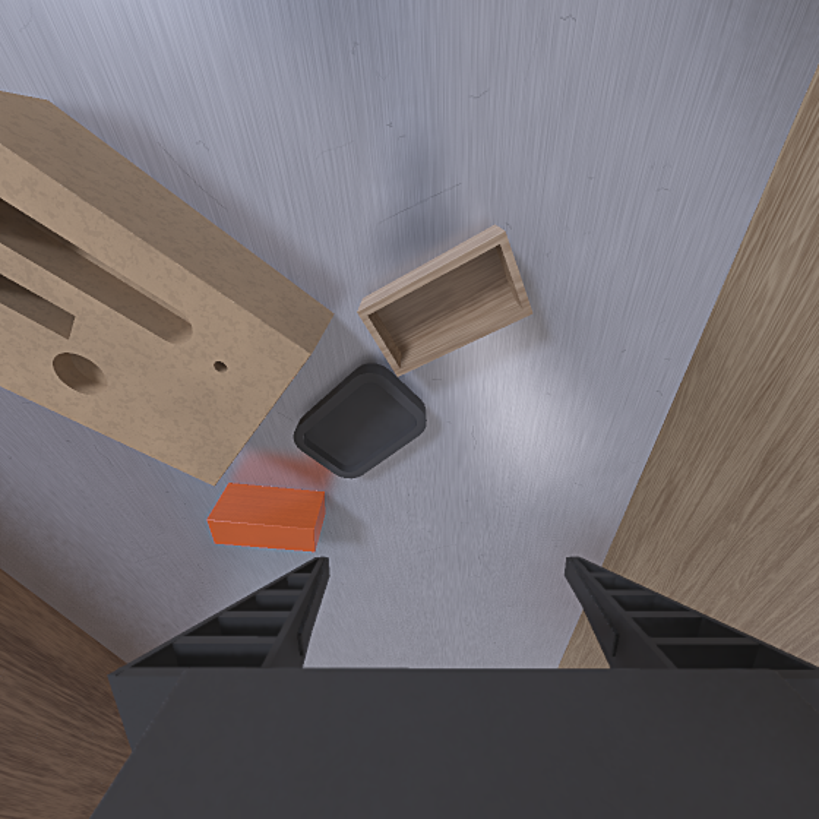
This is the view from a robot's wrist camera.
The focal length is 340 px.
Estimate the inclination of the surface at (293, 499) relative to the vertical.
0°.
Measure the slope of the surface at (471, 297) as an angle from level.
0°.
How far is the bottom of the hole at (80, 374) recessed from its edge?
0.014 m.
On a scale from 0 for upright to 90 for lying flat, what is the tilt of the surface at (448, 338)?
3°.
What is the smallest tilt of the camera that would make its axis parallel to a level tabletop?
55°.
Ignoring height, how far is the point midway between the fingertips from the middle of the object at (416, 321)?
0.025 m.
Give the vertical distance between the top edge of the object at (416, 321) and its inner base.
0.028 m.
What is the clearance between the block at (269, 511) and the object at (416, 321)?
0.191 m.
